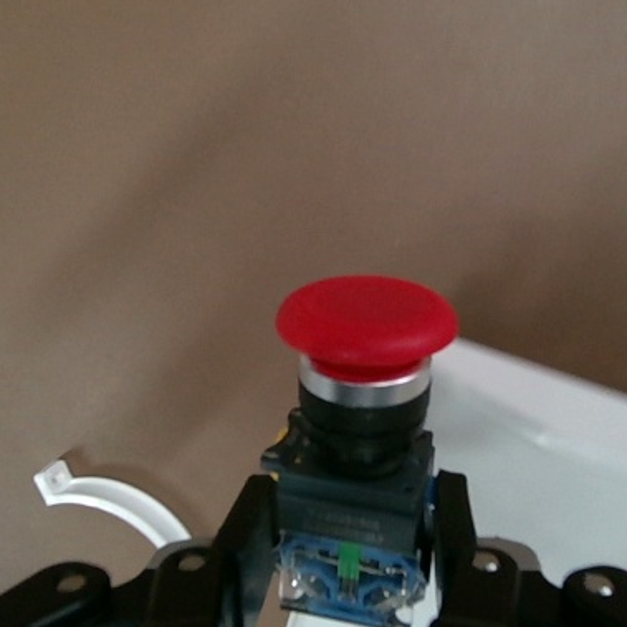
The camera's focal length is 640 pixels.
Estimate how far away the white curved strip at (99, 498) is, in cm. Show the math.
True span ~ 12.0 cm
Endpoints: (36, 474), (189, 533)
Span in pixels = sqrt((189 - 36)**2 + (533 - 474)**2) = 164 px
Depth = focal length * true span / span in pixels = 640 * 12.0 / 164 = 46.8 cm
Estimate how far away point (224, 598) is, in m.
0.114
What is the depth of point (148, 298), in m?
0.440
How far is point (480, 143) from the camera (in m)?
0.372
